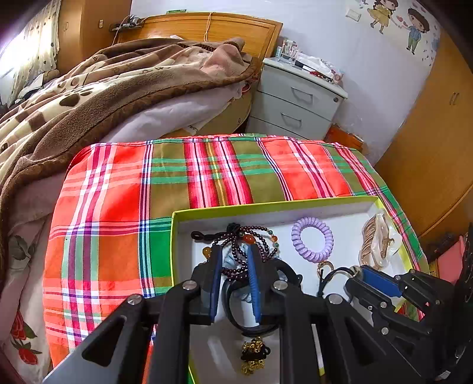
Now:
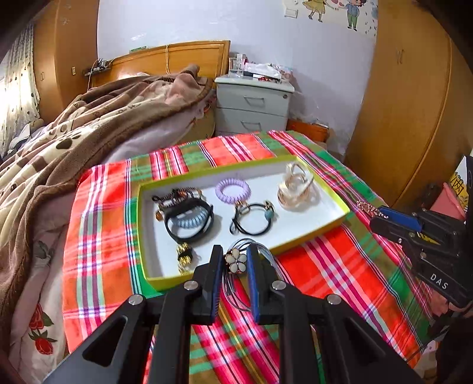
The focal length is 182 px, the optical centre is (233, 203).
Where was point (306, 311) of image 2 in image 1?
on the gripper
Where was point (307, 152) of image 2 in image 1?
[374, 185]
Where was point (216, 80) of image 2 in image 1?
[264, 60]
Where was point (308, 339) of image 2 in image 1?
on the gripper
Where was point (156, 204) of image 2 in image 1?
[197, 245]
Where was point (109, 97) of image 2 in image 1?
[134, 55]
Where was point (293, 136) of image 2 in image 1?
[357, 157]
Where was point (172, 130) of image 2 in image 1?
[207, 106]
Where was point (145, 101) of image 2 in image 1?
[175, 65]
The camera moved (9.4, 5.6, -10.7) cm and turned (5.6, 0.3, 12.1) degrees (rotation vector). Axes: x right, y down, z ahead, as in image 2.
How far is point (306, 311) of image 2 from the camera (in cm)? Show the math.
In image 1: it moves with the camera, so can't triangulate
Depth by eye ≈ 6.2 cm
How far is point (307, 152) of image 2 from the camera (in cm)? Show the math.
In image 1: (374, 185)
Lens distortion: too large to triangulate
Depth by eye ≈ 39.3 cm
